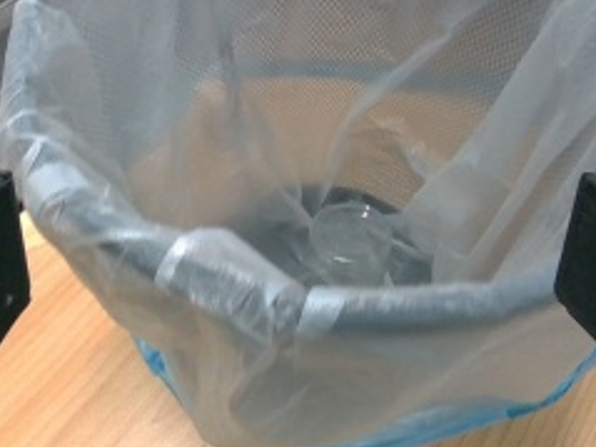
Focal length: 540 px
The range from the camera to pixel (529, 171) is 25.9 cm.
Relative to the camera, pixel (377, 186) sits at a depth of 41.1 cm.
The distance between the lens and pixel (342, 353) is 12.8 cm.
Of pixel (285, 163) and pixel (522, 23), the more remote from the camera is pixel (285, 163).
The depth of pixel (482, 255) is 29.9 cm.
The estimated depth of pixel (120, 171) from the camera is 25.3 cm.
